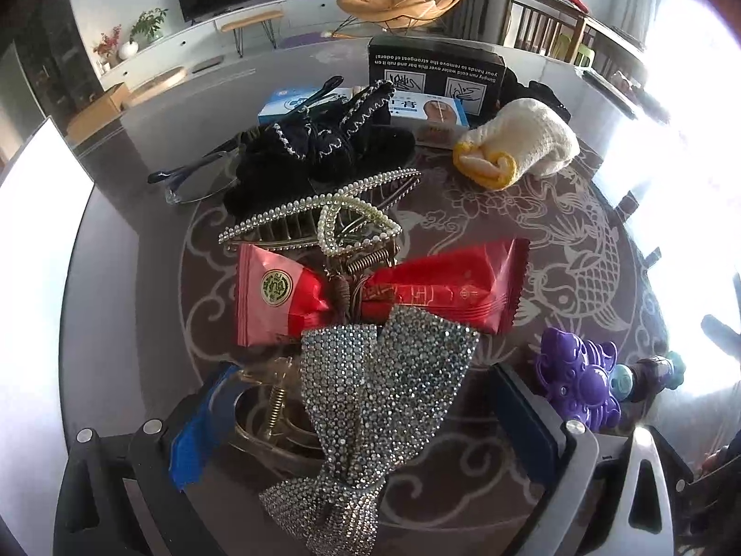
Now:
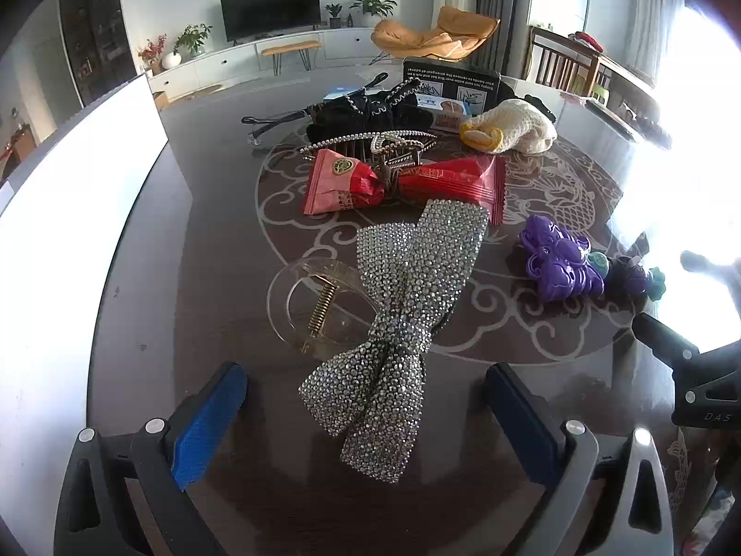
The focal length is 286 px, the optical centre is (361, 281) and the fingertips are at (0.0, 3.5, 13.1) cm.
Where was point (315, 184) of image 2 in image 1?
[244, 305]
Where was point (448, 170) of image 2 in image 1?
[442, 285]
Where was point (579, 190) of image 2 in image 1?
[602, 230]
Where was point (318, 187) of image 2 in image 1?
[249, 312]
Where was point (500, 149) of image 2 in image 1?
[510, 184]
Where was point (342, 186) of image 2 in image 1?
[278, 326]
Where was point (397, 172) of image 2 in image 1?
[360, 295]
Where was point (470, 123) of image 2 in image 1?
[467, 142]
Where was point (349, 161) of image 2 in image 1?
[284, 279]
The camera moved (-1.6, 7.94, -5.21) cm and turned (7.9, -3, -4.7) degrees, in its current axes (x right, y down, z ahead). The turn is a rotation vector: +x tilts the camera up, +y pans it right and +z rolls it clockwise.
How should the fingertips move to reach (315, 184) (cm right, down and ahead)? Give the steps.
In image 1: (244, 305)
Lens distortion: small
With the camera's turn undone = (244, 305) rotated by (-7.9, 3, 4.7) degrees = (256, 335)
Disparity in y = 335 − 184 = 151 px
Pixels from centre = 335 − 281 = 54 px
Depth = (focal length × move down − pixels from centre × move ahead) ÷ disparity = (286 × 7.94 − 54 × (-5.21)) ÷ 151 = (2270.84 − (-281.34)) ÷ 151 = 2552.18 ÷ 151 = 16.9 cm
Right of the camera ≈ -2.9 cm
Down from the camera ≈ -6.0 cm
Offset = (right, down, depth) − fingertips = (-2.9, -6.0, 16.9) − (0.0, 3.5, 13.1) = (-2.9, -9.5, 3.8) cm
Would the fingertips close on that exact spot? no
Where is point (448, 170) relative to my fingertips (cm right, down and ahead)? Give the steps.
In image 1: (442, 285)
Lens distortion: small
With the camera's turn undone = (442, 285) rotated by (-7.9, 3, 4.7) degrees = (457, 333)
Disparity in y = 333 − 170 = 163 px
Pixels from centre = 333 − 281 = 52 px
Depth = (focal length × move down − pixels from centre × move ahead) ÷ disparity = (286 × 7.94 − 52 × (-5.21)) ÷ 163 = (2270.84 − (-270.92)) ÷ 163 = 2541.76 ÷ 163 = 15.6 cm
Right of the camera ≈ 5.2 cm
Down from the camera ≈ -6.7 cm
Offset = (right, down, depth) − fingertips = (5.2, -6.7, 15.6) − (0.0, 3.5, 13.1) = (5.2, -10.2, 2.5) cm
Would the fingertips close on that exact spot? no
